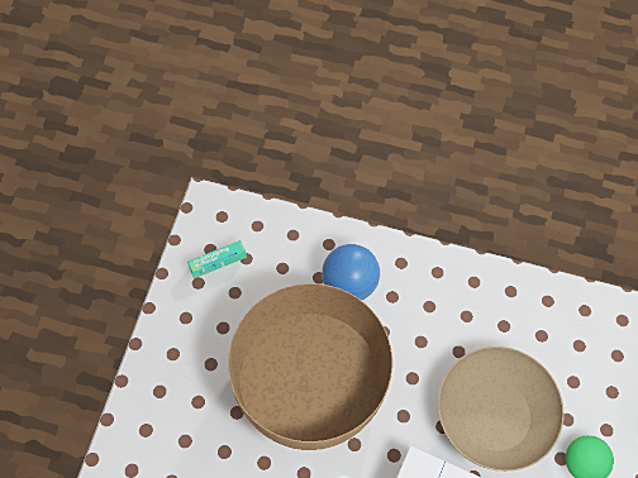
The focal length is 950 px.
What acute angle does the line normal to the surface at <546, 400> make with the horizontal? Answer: ~39 deg.
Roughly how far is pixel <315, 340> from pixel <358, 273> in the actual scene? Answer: ~3.1 inches.
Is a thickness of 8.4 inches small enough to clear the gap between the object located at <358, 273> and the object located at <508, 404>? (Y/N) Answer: N.
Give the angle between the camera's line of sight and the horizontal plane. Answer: ~66 deg.
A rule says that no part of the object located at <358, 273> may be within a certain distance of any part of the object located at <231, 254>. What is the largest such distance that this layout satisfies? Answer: ~3.1 inches.
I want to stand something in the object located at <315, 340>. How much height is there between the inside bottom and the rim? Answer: ~2.4 inches.
